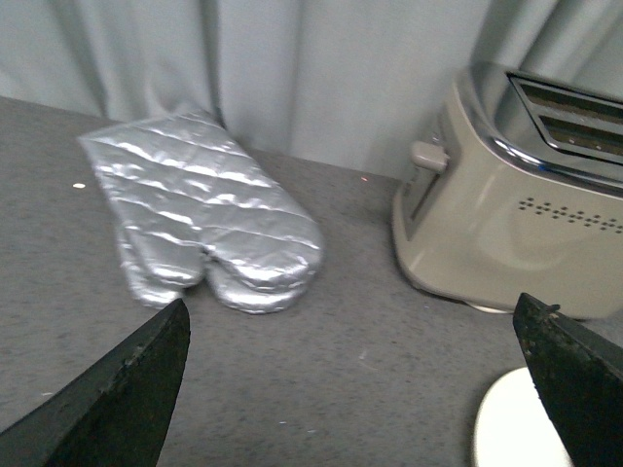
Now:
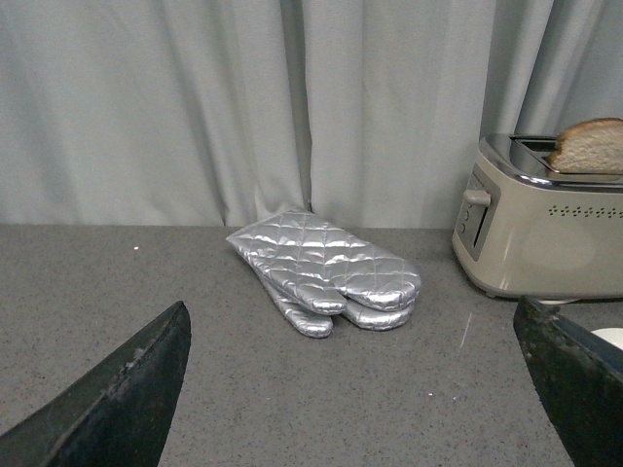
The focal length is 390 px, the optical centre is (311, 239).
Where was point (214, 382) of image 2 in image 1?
out of view
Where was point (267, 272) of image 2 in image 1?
[111, 202]
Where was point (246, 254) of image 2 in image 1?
[94, 168]
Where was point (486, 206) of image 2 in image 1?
[437, 173]
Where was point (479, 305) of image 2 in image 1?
[397, 295]
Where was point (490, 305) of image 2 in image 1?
[410, 300]
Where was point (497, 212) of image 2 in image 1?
[452, 184]
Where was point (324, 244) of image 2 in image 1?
[216, 173]
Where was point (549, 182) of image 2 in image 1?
[534, 161]
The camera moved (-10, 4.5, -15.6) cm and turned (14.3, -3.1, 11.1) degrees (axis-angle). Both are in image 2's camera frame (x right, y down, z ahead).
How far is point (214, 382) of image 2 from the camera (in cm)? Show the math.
Same point in image 1: out of view, so can't triangulate
Depth ≈ 41.1 cm
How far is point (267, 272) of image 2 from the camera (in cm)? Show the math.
Same point in image 1: (111, 202)
Lens distortion: small
Without the rotation = (111, 202) rotated by (-14.3, 3.1, -11.1) degrees = (139, 336)
Parallax in x = 139 − 267 = -128 px
Pixels from centre = 139 − 311 = -172 px
Depth = (focal length × move right − pixels from centre × move ahead) / parallax = (390 × (-10) − (-172) × (-15.6)) / (-128) = (-3900 − 2683.2) / (-128) = -6583.2 / (-128) = 51.4 cm
